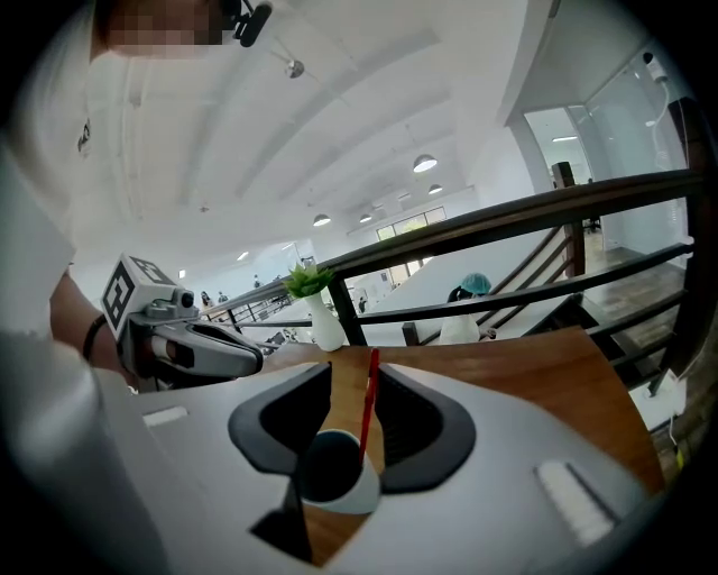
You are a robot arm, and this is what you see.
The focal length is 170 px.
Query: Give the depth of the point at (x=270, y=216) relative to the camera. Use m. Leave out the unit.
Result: 5.11
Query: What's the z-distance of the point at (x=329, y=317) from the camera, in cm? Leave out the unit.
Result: 57
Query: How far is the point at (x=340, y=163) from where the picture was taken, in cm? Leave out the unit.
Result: 432
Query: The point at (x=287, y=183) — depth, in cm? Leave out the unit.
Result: 448
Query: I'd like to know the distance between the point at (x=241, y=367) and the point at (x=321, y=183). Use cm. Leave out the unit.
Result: 609
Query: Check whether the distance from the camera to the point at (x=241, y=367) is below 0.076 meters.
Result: Nope.
